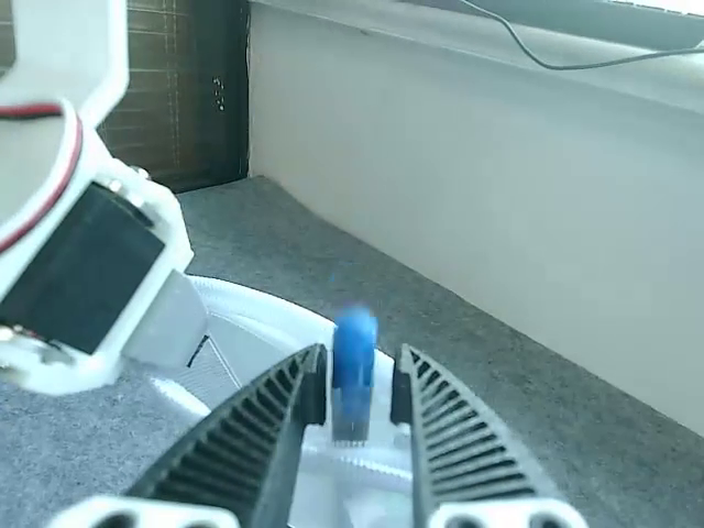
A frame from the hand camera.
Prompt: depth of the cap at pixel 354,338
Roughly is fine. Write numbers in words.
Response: Twelve centimetres.

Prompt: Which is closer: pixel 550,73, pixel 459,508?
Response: Pixel 459,508.

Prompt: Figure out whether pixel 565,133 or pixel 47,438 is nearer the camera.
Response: Pixel 47,438.

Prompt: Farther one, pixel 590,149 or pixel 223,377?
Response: Pixel 590,149.

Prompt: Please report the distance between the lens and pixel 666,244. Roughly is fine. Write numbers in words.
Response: Thirty-eight centimetres.

